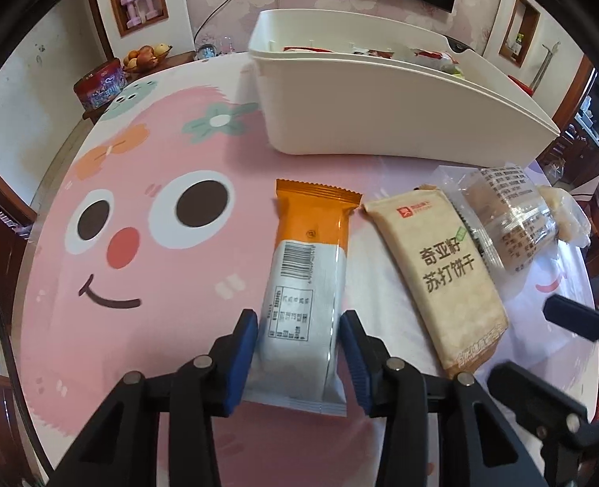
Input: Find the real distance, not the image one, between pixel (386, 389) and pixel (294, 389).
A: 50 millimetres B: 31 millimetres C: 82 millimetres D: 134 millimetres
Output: A
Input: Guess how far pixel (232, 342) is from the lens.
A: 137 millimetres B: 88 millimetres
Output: B
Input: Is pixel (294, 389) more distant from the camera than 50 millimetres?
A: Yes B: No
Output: A
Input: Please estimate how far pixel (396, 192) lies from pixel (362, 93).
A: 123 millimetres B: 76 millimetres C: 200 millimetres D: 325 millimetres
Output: B
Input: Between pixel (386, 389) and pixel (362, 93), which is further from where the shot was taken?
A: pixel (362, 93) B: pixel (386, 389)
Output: A
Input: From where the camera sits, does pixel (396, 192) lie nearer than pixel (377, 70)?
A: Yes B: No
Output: B
